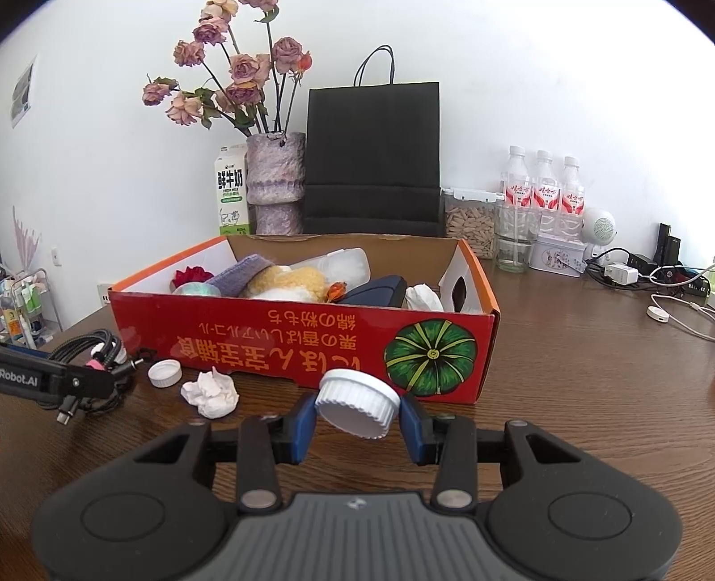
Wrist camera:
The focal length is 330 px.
Q: farther from camera: the spot at (181,270) or the spot at (595,438)?
A: spot at (181,270)
Q: What's the z-distance of the spot at (610,150) from the camera (cm)? No need to be exact. Number only.
A: 53
Q: What's the z-distance of the spot at (160,223) from the camera (cm)? No need to be exact. Number only.
A: 87
Q: Which is further off, the spot at (313,114) or the spot at (551,283)?
A: spot at (313,114)
